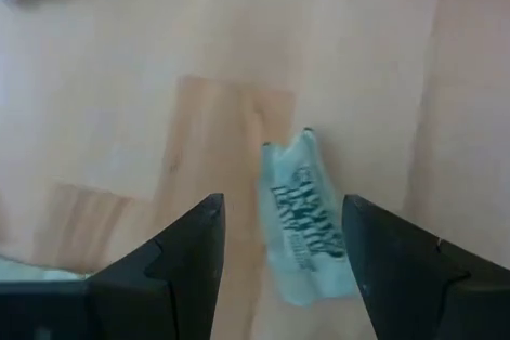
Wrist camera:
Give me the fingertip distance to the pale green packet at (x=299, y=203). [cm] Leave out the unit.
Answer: 1.0
